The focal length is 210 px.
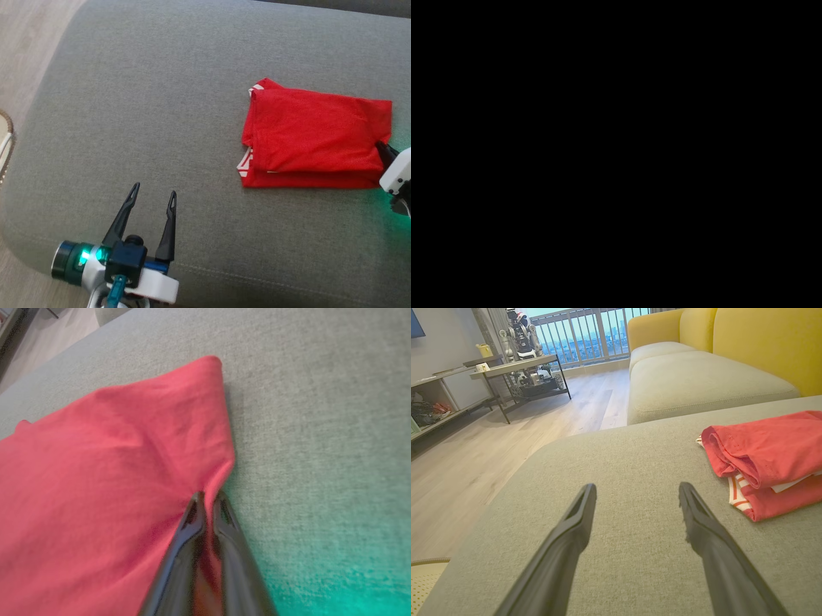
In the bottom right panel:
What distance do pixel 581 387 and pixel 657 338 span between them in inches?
44.28

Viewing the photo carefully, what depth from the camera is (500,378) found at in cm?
266.7

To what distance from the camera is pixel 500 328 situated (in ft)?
9.994

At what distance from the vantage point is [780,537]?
0.180m

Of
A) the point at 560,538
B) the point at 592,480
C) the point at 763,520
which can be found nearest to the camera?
the point at 560,538

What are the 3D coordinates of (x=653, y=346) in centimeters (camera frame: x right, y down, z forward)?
(39.4, -123.3, 222.9)

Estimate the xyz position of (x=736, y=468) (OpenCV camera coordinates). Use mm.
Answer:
(137, 7, 226)

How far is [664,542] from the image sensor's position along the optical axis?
0.206 m

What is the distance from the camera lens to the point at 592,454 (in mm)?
397

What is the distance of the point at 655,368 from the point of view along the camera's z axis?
106.4cm

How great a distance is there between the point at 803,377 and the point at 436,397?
277.1 centimetres

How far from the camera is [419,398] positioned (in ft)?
6.749

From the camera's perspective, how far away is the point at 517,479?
40.2cm

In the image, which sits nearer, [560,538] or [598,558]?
[560,538]

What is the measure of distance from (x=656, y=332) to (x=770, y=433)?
2761 mm

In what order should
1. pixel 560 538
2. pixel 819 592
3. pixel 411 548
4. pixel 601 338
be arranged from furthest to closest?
pixel 601 338 → pixel 411 548 → pixel 819 592 → pixel 560 538

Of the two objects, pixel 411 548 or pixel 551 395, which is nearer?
pixel 411 548

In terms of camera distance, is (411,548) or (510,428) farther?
(510,428)

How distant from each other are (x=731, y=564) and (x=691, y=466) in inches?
9.55

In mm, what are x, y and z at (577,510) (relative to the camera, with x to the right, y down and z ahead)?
(-16, 20, 89)

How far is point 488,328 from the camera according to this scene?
290.5 cm

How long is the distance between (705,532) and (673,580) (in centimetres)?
13.4

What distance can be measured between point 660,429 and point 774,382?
0.502 m
